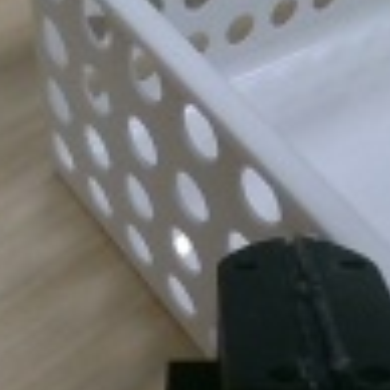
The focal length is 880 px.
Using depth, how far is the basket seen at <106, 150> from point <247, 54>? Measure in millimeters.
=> 71 mm
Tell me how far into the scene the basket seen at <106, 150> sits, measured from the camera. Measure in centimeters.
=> 17.0 cm
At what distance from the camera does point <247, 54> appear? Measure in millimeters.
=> 228 mm
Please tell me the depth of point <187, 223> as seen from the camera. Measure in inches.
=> 6.0 in
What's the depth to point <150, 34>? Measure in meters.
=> 0.116 m
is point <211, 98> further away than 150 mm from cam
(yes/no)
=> no
